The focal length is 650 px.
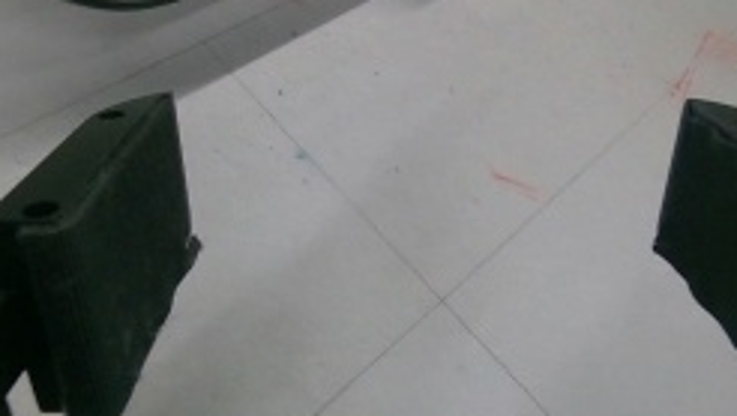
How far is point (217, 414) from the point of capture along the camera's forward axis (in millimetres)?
130

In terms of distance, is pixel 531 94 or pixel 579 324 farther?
pixel 531 94

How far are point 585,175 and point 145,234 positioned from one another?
0.132 meters

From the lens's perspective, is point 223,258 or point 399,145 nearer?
point 223,258

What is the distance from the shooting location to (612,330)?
0.160 metres

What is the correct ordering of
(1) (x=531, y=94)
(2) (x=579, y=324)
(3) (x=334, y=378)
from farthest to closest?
(1) (x=531, y=94), (2) (x=579, y=324), (3) (x=334, y=378)

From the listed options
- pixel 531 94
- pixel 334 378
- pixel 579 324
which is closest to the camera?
pixel 334 378

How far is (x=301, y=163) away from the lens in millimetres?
162

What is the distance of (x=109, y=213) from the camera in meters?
0.079

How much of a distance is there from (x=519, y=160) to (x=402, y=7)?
6.0 centimetres

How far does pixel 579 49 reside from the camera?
0.208m

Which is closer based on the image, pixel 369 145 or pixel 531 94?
pixel 369 145

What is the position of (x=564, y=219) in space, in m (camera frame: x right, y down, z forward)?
(0.053, 0.003, 0.173)

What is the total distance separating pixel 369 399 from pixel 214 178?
63 millimetres

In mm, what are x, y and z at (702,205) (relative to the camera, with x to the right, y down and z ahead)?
(49, 0, 93)

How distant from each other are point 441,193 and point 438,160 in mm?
10

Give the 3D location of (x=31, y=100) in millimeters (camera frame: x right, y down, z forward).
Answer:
(-79, -25, 154)

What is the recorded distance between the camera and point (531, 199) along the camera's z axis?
0.174m

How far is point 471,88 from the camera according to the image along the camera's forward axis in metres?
0.188

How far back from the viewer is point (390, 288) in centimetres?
15.2

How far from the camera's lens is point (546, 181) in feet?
0.584

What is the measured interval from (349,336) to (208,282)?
0.033 meters

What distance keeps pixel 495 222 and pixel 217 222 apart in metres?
0.070
